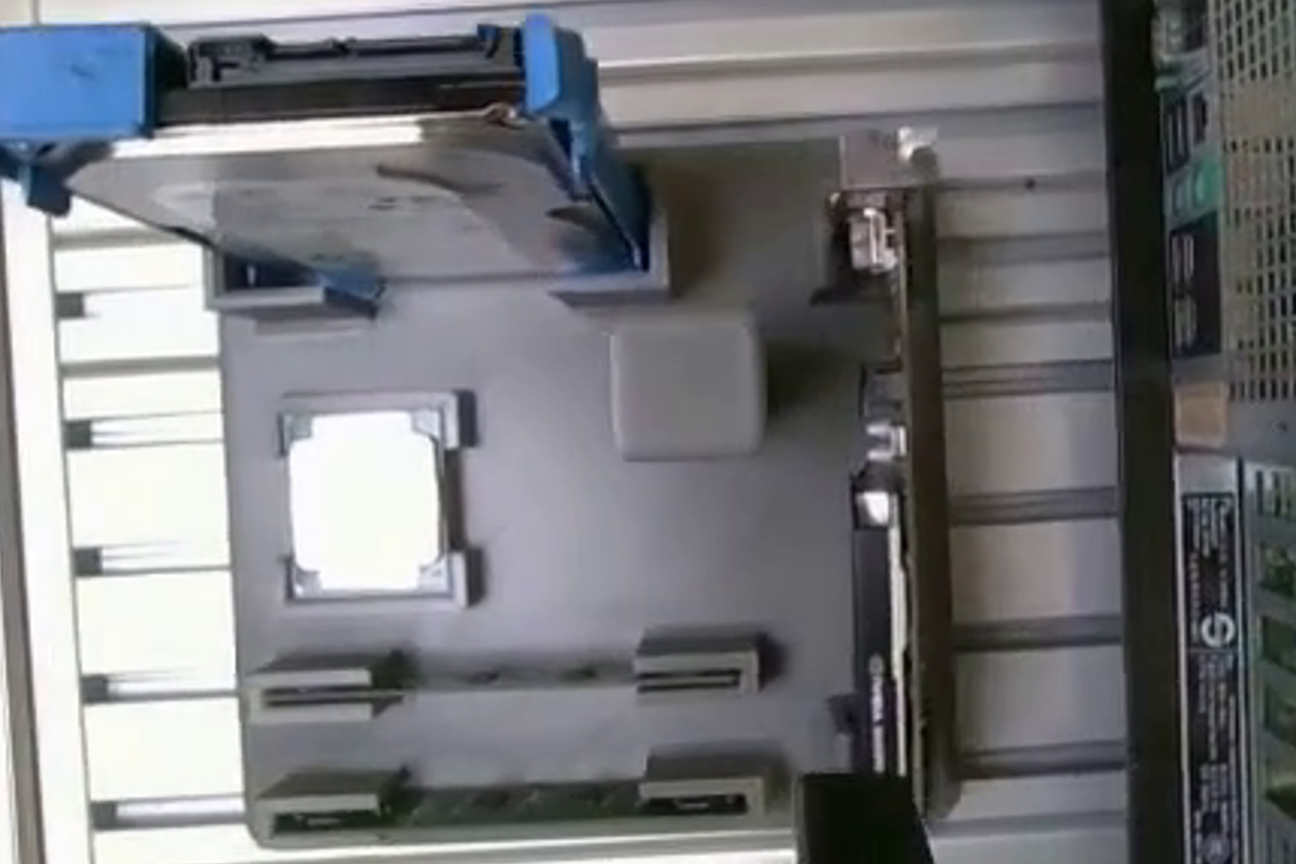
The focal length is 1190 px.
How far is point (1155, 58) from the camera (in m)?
0.339
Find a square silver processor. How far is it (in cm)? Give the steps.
Position in the image: (376, 521)
Edges: (372, 409), (379, 596)
Apparent size = √((379 − 372)² + (596 − 409)²) = 187 px
Real size ≈ 5.4 cm
Depth = focal length × real size ÷ apparent size = 1190 × 5.4 ÷ 187 = 34.4 cm
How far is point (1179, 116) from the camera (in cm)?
33.2
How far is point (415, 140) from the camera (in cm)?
21.3
